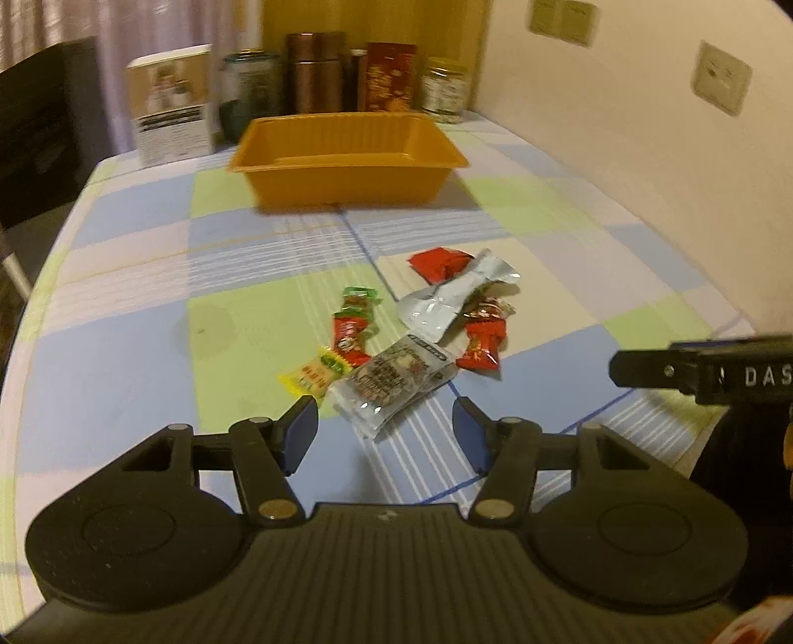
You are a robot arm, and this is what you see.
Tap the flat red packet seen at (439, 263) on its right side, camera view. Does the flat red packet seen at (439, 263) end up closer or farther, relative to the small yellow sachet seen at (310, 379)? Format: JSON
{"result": "closer"}
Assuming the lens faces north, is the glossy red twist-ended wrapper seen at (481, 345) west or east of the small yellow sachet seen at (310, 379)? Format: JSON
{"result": "east"}
